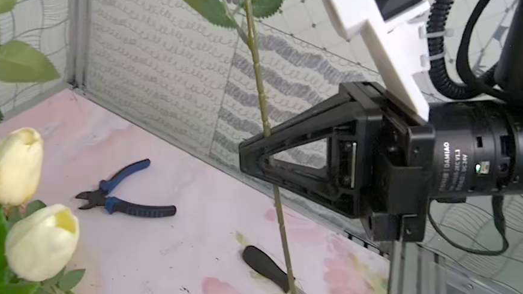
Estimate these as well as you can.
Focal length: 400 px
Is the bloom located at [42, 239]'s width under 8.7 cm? yes
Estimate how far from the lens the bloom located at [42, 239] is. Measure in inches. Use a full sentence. The camera is separated from the bloom located at [42, 239] by 8.7 in.
